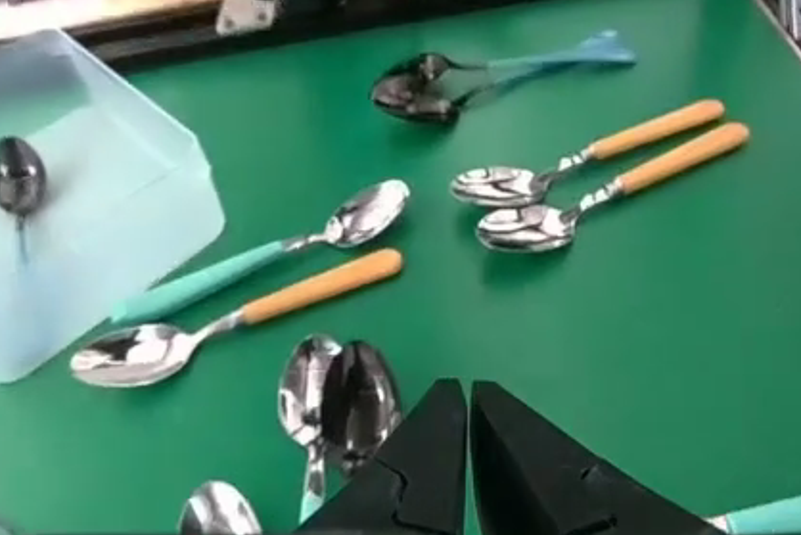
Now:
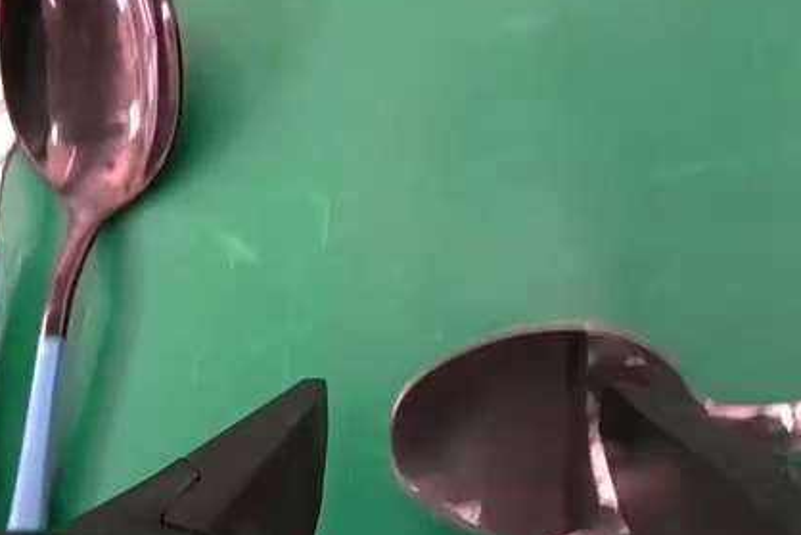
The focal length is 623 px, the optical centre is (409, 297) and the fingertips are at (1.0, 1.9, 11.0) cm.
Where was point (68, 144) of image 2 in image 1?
[356, 449]
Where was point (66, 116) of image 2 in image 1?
[355, 436]
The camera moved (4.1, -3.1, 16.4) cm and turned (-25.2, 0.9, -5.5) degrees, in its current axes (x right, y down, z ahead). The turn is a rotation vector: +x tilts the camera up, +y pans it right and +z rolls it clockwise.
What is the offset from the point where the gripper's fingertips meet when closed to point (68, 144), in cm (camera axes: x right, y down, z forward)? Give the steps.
Same point in image 1: (356, 449)
Lens distortion: small
Corrected for the turn = (356, 449) rotated by (25.2, -0.9, 5.5) degrees = (345, 165)
Disparity in x = 345 − 68 = 277 px
Pixels from centre = 345 − 409 = -64 px
Depth = (focal length × move right − pixels from centre × move ahead) ÷ disparity = (623 × 4.1 − (-64) × 16.4) ÷ 277 = (2554.3 − (-1049.6)) ÷ 277 = 3603.9 ÷ 277 = 13.0 cm
Right of the camera = (x − centre x) × depth ÷ focal length = (68 − 409) × 13.0 ÷ 623 = -7.1 cm
Down from the camera = (y − centre y) × depth ÷ focal length = (144 − 297) × 13.0 ÷ 623 = -3.2 cm
Offset = (right, down, depth) − fingertips = (-7.1, -3.2, 13.0) − (1.0, 1.9, 11.0) = (-8.1, -5.1, 2.0) cm
Would the fingertips close on that exact spot? no
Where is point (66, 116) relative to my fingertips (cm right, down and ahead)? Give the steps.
Same point in image 1: (355, 436)
Lens distortion: small
Corrected for the turn = (355, 436) rotated by (25.2, -0.9, 5.5) degrees = (345, 151)
Disparity in x = 345 − 66 = 279 px
Pixels from centre = 345 − 409 = -64 px
Depth = (focal length × move right − pixels from centre × move ahead) ÷ disparity = (623 × 4.1 − (-64) × 16.4) ÷ 279 = (2554.3 − (-1049.6)) ÷ 279 = 3603.9 ÷ 279 = 12.9 cm
Right of the camera = (x − centre x) × depth ÷ focal length = (66 − 409) × 12.9 ÷ 623 = -7.1 cm
Down from the camera = (y − centre y) × depth ÷ focal length = (116 − 297) × 12.9 ÷ 623 = -3.7 cm
Offset = (right, down, depth) − fingertips = (-7.1, -3.7, 12.9) − (1.0, 1.9, 11.0) = (-8.1, -5.6, 1.9) cm
Would the fingertips close on that exact spot? no
